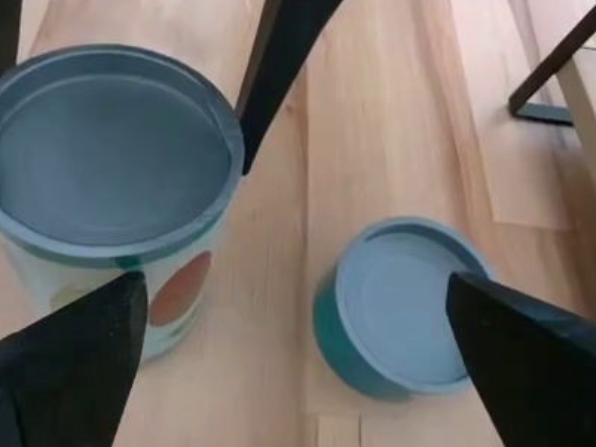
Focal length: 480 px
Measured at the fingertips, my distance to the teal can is 79 mm.
